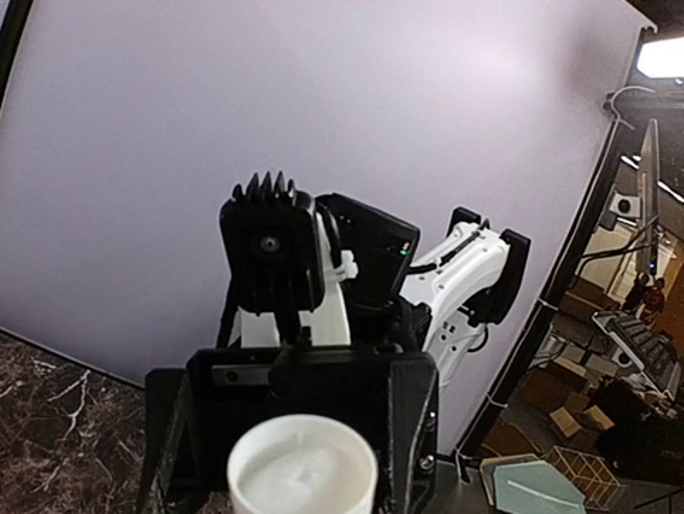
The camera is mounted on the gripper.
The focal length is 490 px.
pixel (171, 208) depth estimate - 0.727m
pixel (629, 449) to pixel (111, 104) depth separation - 2.202m
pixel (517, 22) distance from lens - 0.695m
